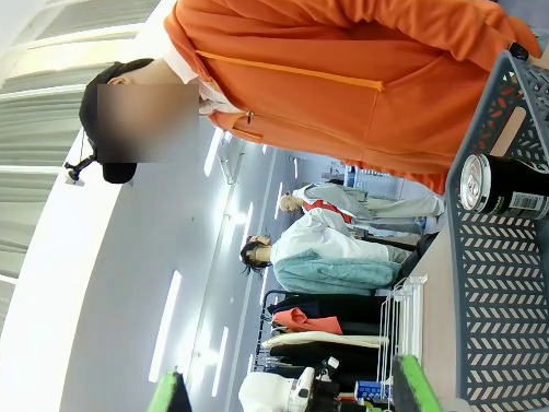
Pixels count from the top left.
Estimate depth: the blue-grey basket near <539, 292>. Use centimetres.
38.8
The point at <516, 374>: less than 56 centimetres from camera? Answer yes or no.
yes
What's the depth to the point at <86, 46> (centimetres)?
316.4
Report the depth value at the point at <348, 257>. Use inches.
76.6
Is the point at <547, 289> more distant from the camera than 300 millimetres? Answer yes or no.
yes
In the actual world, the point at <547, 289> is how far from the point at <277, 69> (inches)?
20.4
